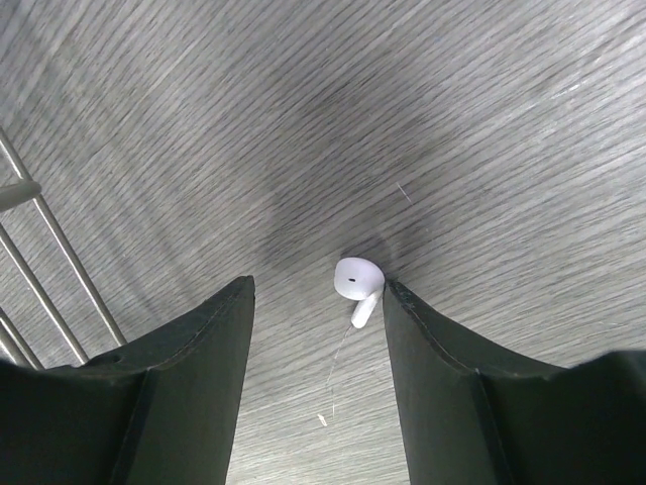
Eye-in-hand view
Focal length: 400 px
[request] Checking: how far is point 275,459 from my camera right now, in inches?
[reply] About 8.7 in.
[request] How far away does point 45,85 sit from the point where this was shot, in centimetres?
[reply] About 14.2 cm.
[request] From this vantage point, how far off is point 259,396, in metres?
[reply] About 0.198 m.
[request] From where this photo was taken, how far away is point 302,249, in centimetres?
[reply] About 15.1 cm.
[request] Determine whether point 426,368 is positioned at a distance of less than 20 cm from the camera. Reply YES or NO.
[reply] YES.
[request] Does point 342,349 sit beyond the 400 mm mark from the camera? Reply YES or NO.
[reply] NO.
